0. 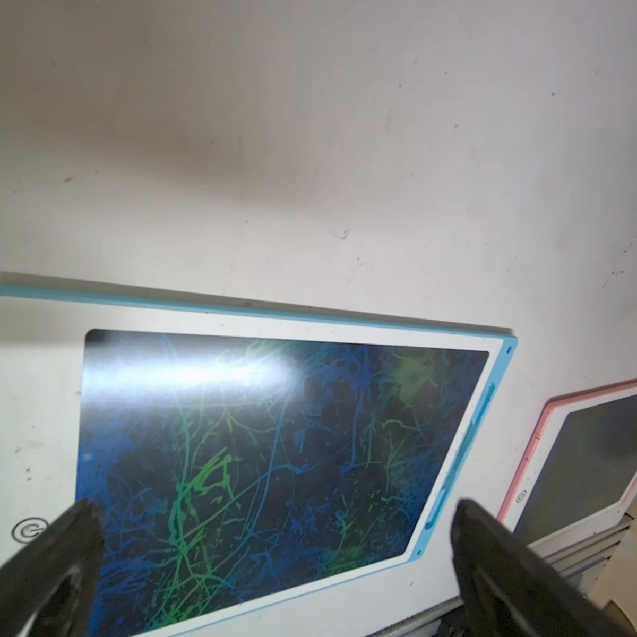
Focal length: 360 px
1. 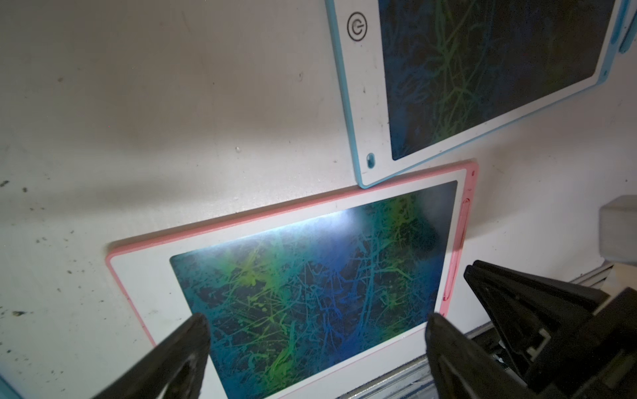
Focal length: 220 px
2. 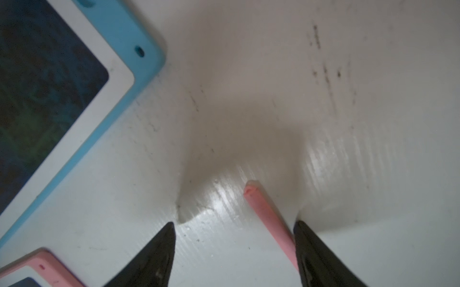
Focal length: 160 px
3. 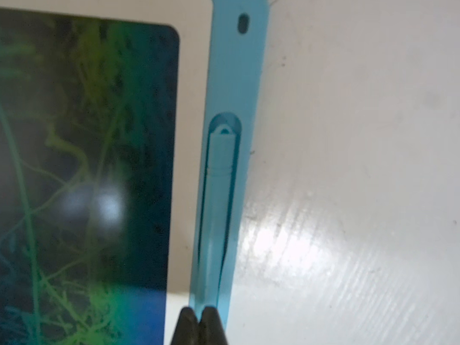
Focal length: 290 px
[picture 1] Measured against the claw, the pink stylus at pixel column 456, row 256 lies right.
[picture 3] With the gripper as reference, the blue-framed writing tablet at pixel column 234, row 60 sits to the right.
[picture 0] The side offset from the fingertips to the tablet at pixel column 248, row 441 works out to 0.6 inches left.
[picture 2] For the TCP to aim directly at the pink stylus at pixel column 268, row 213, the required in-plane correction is 0.8 inches right and 0.5 inches up.
